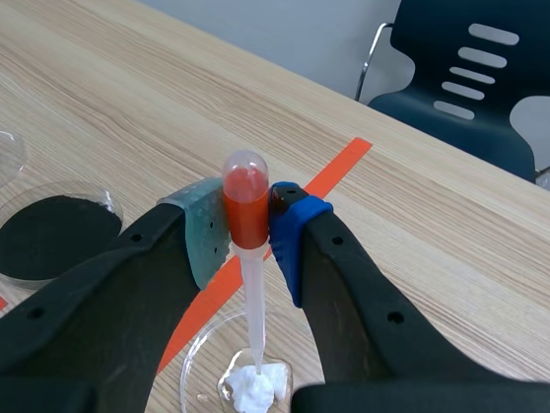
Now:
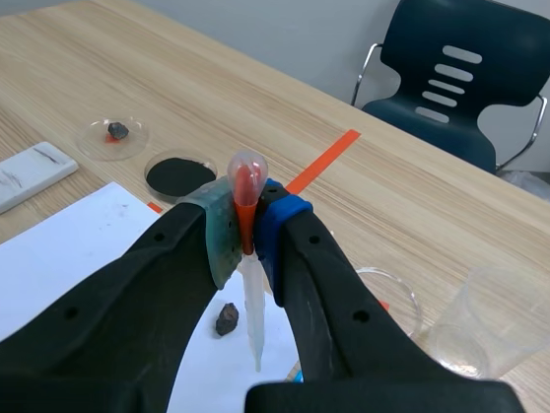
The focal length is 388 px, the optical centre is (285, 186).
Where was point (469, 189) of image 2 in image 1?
[549, 234]
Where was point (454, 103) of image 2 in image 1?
[482, 96]
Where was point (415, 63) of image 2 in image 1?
[433, 47]
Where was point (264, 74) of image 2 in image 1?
[231, 58]
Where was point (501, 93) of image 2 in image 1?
[542, 81]
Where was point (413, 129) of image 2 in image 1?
[431, 128]
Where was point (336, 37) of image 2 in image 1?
[335, 18]
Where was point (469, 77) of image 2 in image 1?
[502, 62]
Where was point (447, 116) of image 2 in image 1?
[473, 112]
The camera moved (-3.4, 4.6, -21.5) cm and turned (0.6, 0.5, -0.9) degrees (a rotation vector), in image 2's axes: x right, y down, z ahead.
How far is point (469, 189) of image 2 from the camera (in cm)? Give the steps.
Match in image 1: (549, 234)
Lens distortion: small
Without the rotation = (549, 234) rotated by (-0.6, -0.5, 0.9) degrees = (544, 242)
Parallax in x = 544 − 469 = 75 px
Pixels from centre = 544 − 285 = 259 px
Depth = (focal length × move right − pixels from centre × move ahead) / parallax = (388 × (-3.4) − 259 × (-21.5)) / 75 = (-1319.2 − (-5568.5)) / 75 = 4249.3 / 75 = 56.7 cm
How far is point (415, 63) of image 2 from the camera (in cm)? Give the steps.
Match in image 1: (433, 47)
Lens distortion: small
Without the rotation = (433, 47) rotated by (-0.6, -0.5, 0.9) degrees = (431, 54)
Parallax in x = 431 − 415 = 16 px
Pixels from centre = 431 − 285 = 146 px
Depth = (focal length × move right − pixels from centre × move ahead) / parallax = (388 × (-3.4) − 146 × (-21.5)) / 16 = (-1319.2 − (-3139)) / 16 = 1819.8 / 16 = 113.7 cm
